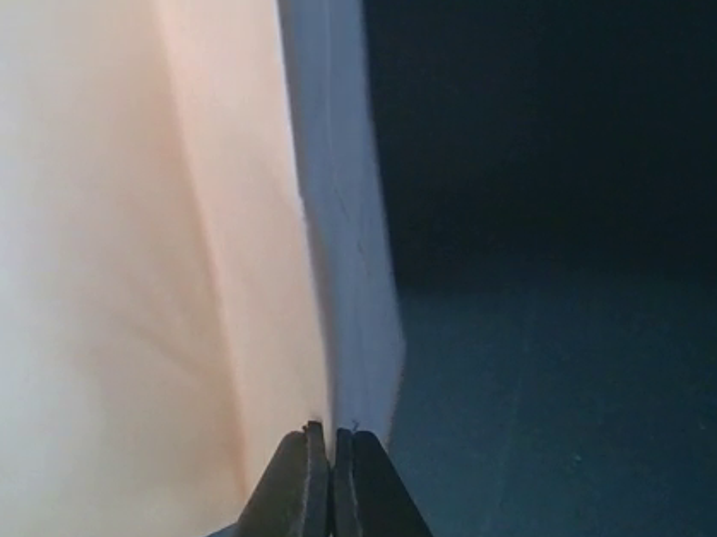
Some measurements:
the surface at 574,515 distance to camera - 0.217 metres
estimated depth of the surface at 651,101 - 0.218 metres
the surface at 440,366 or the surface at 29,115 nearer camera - The surface at 29,115
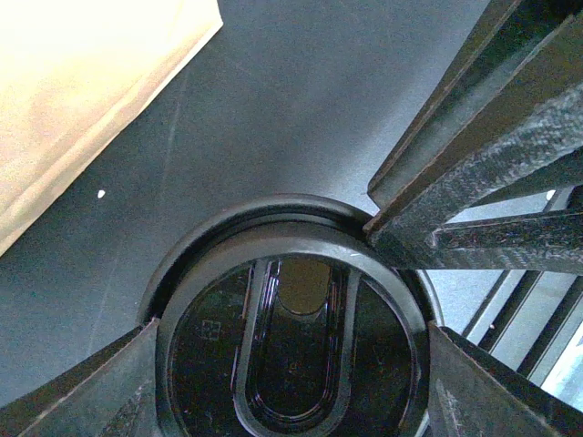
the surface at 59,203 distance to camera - 0.203 metres
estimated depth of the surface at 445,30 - 0.216 metres
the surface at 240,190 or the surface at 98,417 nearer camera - The surface at 98,417
